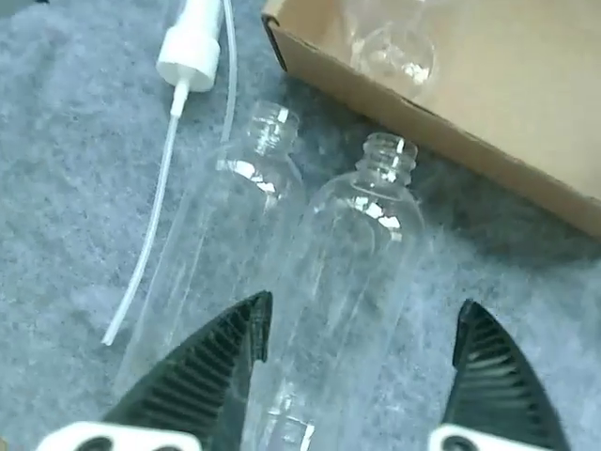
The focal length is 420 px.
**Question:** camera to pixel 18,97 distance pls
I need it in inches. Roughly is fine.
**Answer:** 8

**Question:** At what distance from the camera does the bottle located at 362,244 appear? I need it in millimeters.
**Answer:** 166

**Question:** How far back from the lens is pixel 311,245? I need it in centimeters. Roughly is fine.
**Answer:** 17

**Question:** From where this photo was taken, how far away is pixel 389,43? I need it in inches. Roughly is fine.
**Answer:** 7

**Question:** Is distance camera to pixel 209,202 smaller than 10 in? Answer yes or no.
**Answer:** yes

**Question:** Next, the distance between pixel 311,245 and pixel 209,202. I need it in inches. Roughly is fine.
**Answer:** 2

